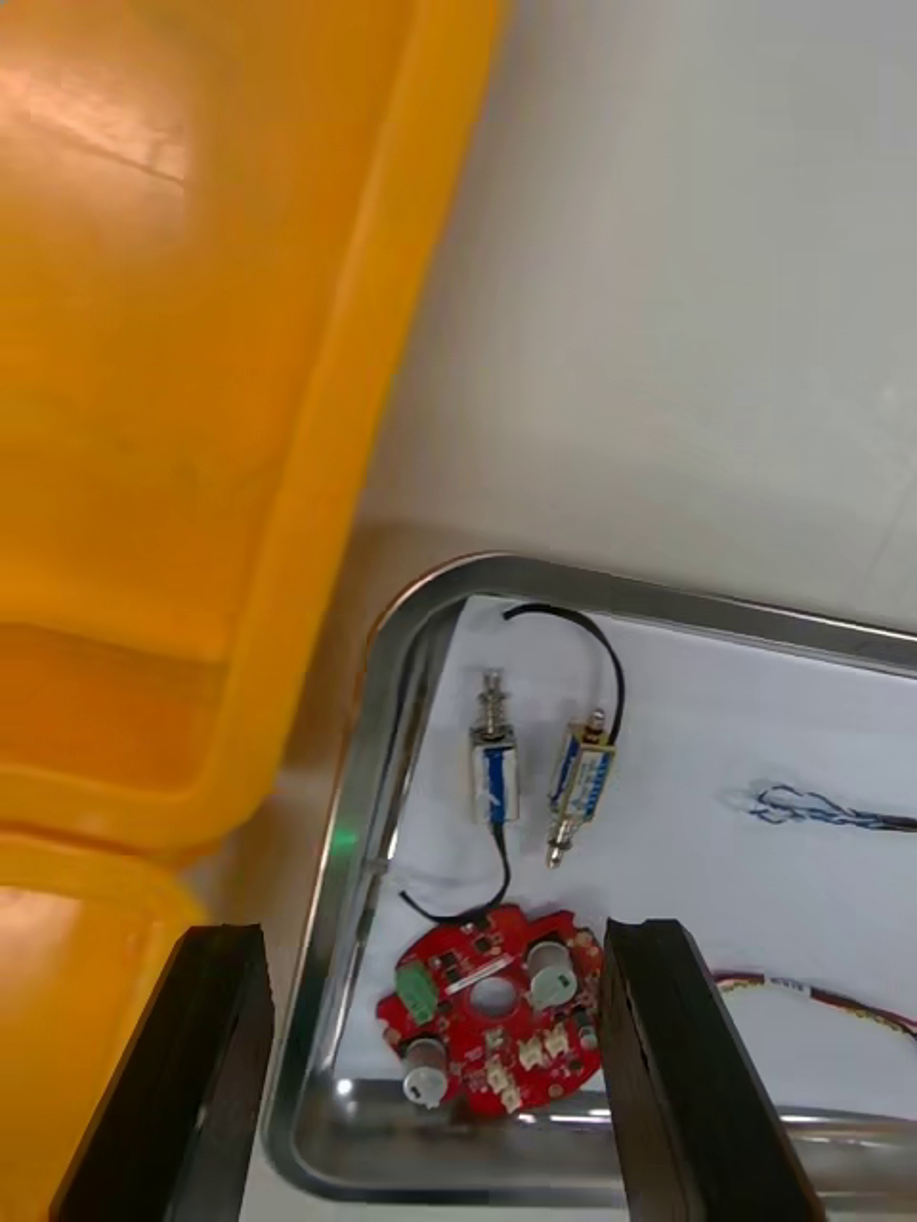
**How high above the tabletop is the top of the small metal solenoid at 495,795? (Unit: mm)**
16mm

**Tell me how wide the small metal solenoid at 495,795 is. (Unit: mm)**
15mm

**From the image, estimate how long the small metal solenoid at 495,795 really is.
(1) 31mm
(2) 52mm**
2

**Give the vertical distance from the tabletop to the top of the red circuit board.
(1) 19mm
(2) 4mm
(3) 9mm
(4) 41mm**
1

